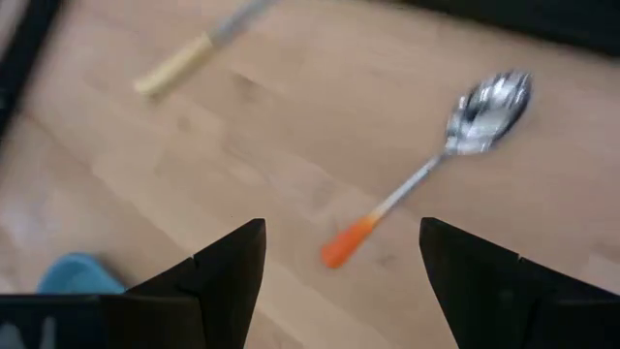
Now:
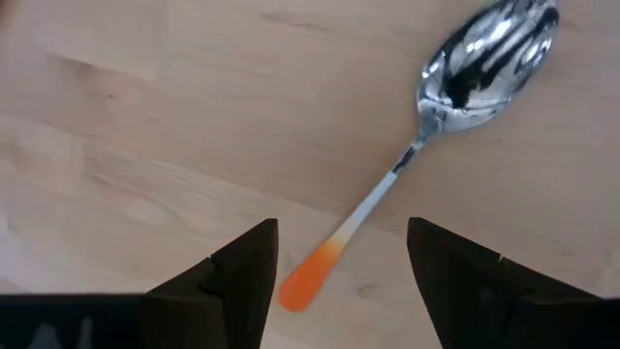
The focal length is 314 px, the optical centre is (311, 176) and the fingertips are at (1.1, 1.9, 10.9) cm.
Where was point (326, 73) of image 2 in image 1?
[392, 105]
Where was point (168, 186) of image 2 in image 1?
[270, 160]
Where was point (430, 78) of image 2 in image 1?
[455, 115]
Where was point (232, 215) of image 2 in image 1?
[305, 186]
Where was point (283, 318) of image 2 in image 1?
[318, 273]
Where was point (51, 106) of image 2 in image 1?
[218, 101]
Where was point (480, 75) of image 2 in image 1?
[484, 118]
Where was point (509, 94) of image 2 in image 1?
[501, 133]
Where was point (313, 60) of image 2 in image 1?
[385, 96]
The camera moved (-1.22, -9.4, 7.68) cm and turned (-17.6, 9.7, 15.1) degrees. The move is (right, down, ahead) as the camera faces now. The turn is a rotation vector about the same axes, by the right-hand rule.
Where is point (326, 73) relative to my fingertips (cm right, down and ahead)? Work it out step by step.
Match in image 1: (392, 105)
Lens distortion: small
Without the rotation = (392, 105) rotated by (17.6, -9.7, -15.1) degrees = (307, -18)
Parallax in y = -18 - 73 = -91 px
Pixels from centre = -18 - 176 = -194 px
Depth = (focal length × move down - pixels from centre × move ahead) / parallax = (314 × (-9.4) - (-194) × 7.68) / (-91) = (-2951.6 - (-1489.92)) / (-91) = -1461.68 / (-91) = 16.1 cm
Right of the camera = (x - centre x) × depth / focal length = (326 - 311) × 16.1 / 314 = 0.8 cm
Down from the camera = (y - centre y) × depth / focal length = (73 - 176) × 16.1 / 314 = -5.3 cm
From the fingertips = (right, down, depth) - fingertips = (0.8, -5.3, 16.1) - (1.1, 1.9, 10.9) = (-0.3, -7.2, 5.2) cm
Would closing now pinch that exact spot? no
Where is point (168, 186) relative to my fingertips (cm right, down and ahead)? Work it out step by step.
Match in image 1: (270, 160)
Lens distortion: small
Without the rotation = (270, 160) rotated by (17.6, -9.7, -15.1) degrees = (193, 77)
Parallax in y = 77 - 186 = -109 px
Pixels from centre = 77 - 176 = -99 px
Depth = (focal length × move down - pixels from centre × move ahead) / parallax = (314 × (-9.4) - (-99) × 7.68) / (-109) = (-2951.6 - (-760.32)) / (-109) = -2191.28 / (-109) = 20.1 cm
Right of the camera ≈ -9.3 cm
Down from the camera ≈ 0.6 cm
From the fingertips = (right, down, depth) - fingertips = (-9.3, 0.6, 20.1) - (1.1, 1.9, 10.9) = (-10.4, -1.3, 9.2) cm
Would closing now pinch that exact spot? no
